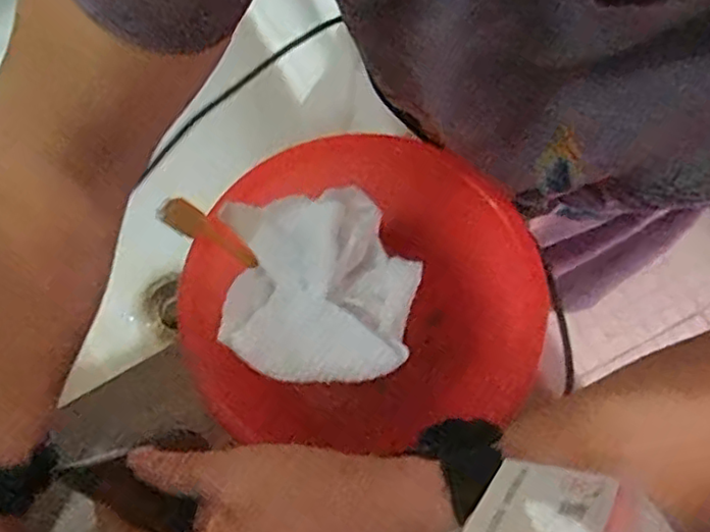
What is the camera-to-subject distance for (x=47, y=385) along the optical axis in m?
0.308

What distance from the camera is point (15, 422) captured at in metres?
0.302

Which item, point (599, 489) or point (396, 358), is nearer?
point (599, 489)

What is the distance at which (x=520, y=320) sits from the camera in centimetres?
39.4

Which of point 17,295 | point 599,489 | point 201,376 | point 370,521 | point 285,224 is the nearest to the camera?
point 599,489

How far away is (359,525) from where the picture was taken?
9.53 inches

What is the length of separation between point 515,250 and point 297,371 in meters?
0.156

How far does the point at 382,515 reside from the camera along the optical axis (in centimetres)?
24.3

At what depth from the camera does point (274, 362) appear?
1.101ft

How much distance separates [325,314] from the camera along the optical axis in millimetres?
340

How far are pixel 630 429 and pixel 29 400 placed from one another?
268mm

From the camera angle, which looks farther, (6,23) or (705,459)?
(6,23)

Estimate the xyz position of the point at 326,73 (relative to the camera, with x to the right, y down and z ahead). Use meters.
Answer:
(-0.023, -0.159, 0.535)

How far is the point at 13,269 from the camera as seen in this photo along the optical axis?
282 mm

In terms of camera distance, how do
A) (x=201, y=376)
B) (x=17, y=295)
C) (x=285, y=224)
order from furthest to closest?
(x=201, y=376)
(x=285, y=224)
(x=17, y=295)

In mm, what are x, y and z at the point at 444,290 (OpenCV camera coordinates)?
(55, 15, 409)

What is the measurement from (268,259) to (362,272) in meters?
0.052

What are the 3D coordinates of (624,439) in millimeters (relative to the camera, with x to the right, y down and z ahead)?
(105, 68, 263)

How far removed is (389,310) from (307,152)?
0.440 ft

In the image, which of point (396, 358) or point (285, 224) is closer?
point (396, 358)

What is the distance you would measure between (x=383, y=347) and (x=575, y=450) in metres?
0.103

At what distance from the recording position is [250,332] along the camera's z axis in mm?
342

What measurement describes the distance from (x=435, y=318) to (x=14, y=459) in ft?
0.810
